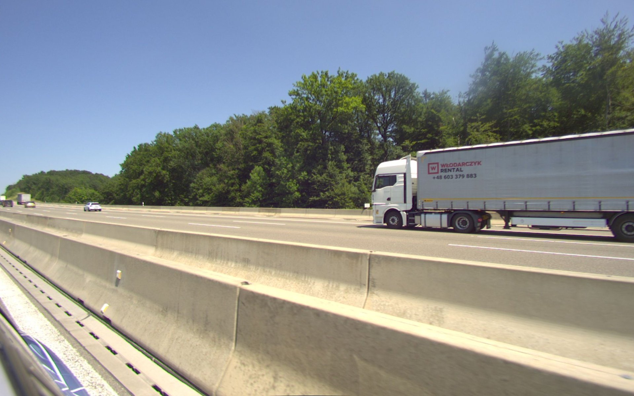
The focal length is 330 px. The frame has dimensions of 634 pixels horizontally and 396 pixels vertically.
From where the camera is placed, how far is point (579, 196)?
1274cm

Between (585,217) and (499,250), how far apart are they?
5.98 metres

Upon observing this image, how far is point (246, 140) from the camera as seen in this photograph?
69735mm

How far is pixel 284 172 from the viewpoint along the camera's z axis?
58.4m

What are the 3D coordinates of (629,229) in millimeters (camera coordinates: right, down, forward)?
(12346, 1232, 12803)

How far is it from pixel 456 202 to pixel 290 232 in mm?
8169

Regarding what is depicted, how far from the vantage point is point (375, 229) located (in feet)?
60.1

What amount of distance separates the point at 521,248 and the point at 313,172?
48024mm

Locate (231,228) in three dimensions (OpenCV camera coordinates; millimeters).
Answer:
(-4728, 1815, 19422)

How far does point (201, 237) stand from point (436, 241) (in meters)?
9.57

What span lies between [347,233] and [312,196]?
4549cm

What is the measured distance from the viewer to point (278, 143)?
231ft

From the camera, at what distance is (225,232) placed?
16683 millimetres

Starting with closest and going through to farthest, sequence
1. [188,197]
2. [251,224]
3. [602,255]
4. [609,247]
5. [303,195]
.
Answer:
[602,255] → [609,247] → [251,224] → [303,195] → [188,197]

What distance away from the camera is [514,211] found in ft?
47.4

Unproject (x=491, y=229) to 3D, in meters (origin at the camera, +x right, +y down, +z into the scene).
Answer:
(8.34, 1.47, 15.29)

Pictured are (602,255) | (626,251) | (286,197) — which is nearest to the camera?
(602,255)

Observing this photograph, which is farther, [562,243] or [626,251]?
[562,243]

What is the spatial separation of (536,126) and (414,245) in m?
74.5

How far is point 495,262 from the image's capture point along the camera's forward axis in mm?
7849

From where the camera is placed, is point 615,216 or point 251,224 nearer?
point 615,216

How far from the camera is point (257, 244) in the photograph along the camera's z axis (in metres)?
11.7

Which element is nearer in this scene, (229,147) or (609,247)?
(609,247)
